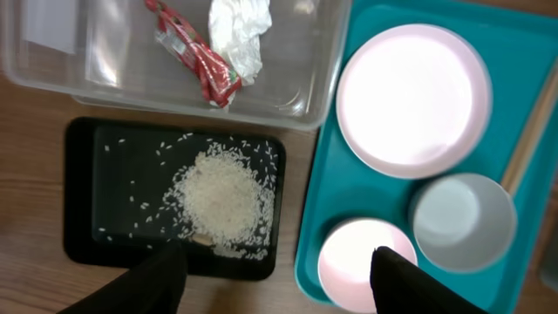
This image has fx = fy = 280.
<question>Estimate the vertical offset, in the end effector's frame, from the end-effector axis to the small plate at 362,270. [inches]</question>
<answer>The gripper's vertical error to the small plate at 362,270, expressed in its own frame, is 9.3 in down.</answer>
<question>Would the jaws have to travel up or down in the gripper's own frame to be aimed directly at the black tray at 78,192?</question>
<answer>In the gripper's frame, pointing straight at the black tray at 78,192 requires the gripper to move down.</answer>
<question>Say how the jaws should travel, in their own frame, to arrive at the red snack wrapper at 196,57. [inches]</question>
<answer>The fingertips will meet the red snack wrapper at 196,57 after a gripper-frame move of 3.6 in left, 1.4 in up and 10.1 in forward.</answer>
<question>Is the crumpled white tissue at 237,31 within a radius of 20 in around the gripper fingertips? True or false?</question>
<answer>True.</answer>
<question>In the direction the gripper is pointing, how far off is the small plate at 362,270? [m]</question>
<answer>Around 0.209 m to go.</answer>
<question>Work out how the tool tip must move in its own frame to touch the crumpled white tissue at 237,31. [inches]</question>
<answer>You'd move 1.9 in left, 2.3 in up and 11.3 in forward.</answer>
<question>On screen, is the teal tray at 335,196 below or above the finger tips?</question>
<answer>In the picture, the teal tray at 335,196 is above the finger tips.</answer>
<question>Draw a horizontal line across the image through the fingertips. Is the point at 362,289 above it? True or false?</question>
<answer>False.</answer>
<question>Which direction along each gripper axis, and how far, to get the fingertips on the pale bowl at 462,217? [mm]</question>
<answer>Using the gripper's own axes, the move from the fingertips to the pale bowl at 462,217 is 246 mm right, 166 mm down and 234 mm forward.</answer>
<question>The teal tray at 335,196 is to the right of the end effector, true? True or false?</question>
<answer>True.</answer>
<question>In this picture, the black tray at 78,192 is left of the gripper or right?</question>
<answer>I'd say left.</answer>
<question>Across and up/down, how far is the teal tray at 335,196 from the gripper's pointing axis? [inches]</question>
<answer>To center the teal tray at 335,196 on the tool axis, the gripper moves 2.9 in right and 5.6 in down.</answer>
